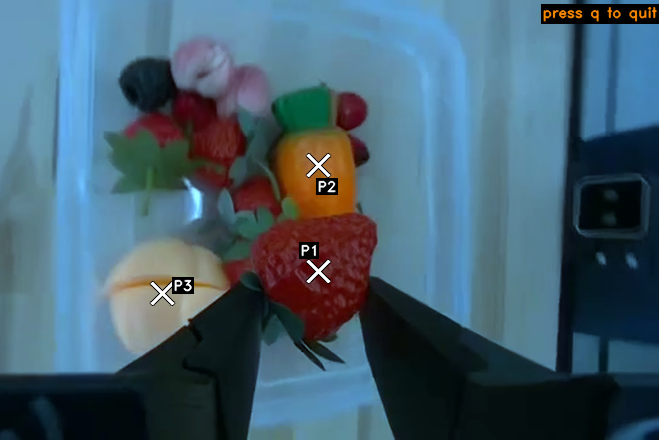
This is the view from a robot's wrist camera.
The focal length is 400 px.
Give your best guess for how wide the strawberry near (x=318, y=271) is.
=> 0.027 meters
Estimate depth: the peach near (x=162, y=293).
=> 0.160 meters
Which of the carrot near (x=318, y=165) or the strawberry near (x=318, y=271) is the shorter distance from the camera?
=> the strawberry
